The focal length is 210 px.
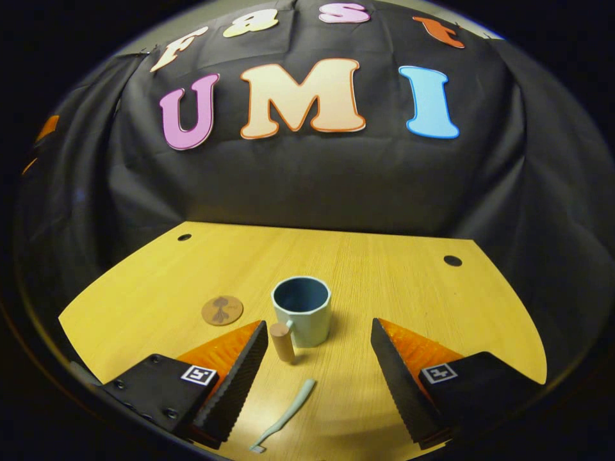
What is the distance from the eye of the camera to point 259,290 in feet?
1.282

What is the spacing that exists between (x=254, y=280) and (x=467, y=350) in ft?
1.431

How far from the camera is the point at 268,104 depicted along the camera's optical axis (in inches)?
19.60

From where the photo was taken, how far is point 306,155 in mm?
568

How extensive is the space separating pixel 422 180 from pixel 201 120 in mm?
730

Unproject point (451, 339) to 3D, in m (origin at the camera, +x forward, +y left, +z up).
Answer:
(0.221, -0.226, -0.197)

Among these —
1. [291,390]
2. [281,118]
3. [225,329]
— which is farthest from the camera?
[281,118]

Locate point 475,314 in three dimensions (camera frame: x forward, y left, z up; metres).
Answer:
(0.252, -0.306, -0.175)

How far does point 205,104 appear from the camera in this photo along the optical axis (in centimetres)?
47.6

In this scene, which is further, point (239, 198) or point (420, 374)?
point (239, 198)

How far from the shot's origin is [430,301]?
12.37 inches

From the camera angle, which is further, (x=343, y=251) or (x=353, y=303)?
(x=343, y=251)

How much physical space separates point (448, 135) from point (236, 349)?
2.335 ft

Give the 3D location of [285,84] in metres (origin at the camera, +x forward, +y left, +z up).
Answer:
(0.463, 0.076, 0.496)

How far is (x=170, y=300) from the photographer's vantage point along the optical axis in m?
0.350

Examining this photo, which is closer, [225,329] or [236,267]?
[225,329]

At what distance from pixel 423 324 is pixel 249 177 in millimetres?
632

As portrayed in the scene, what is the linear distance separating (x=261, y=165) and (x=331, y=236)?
13.00 inches

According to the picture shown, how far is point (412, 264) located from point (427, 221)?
0.242 m

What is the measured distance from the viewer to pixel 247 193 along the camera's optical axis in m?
0.647

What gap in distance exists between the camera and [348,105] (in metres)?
0.482

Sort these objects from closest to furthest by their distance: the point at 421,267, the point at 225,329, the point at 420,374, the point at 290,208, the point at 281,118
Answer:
the point at 420,374, the point at 225,329, the point at 421,267, the point at 281,118, the point at 290,208

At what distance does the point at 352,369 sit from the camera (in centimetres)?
21.5
